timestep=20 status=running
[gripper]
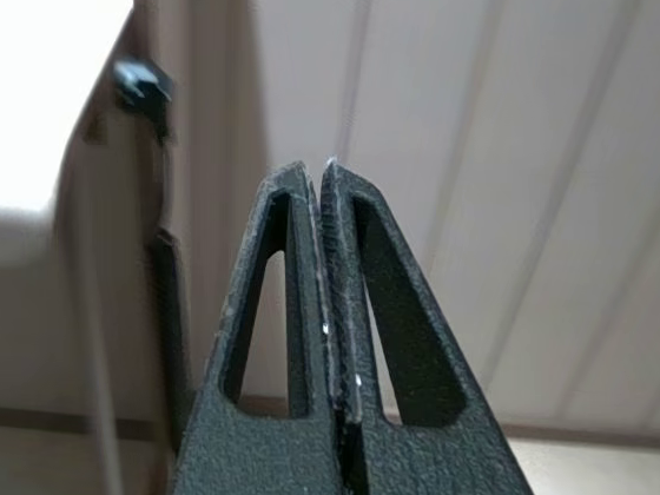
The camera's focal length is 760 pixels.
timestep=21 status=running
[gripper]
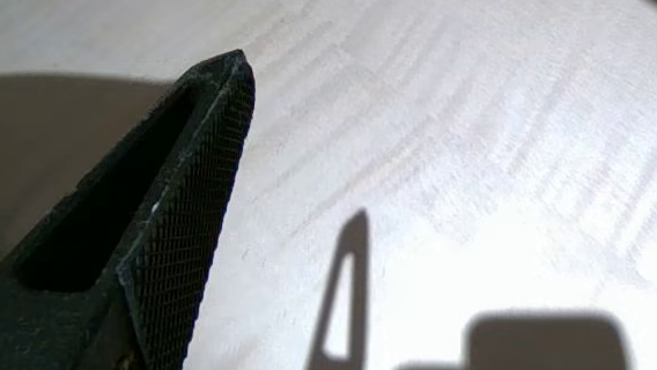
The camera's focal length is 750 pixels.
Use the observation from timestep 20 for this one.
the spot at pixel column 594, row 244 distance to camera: 97.9 cm.
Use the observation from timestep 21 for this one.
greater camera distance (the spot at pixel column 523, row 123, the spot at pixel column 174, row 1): The spot at pixel column 174, row 1.
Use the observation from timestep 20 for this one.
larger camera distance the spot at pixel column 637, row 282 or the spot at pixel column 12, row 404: The spot at pixel column 12, row 404.
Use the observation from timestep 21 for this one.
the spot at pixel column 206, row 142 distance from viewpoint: 10.1 cm.
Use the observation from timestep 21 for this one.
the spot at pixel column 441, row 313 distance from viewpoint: 22.8 cm.
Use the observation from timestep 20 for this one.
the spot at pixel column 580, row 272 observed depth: 101.7 cm.
